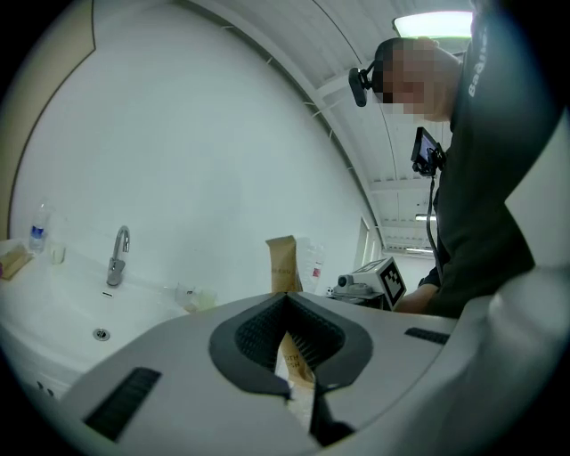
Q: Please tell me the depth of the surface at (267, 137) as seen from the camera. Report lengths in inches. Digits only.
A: 34.6
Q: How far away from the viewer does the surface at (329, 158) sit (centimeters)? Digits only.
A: 153.2
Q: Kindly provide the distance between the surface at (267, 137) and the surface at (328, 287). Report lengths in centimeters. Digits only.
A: 175.3
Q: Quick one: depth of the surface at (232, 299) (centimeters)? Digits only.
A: 73.9
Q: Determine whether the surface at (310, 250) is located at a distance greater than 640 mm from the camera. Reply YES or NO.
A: YES
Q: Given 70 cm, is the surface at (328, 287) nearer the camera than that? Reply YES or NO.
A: NO
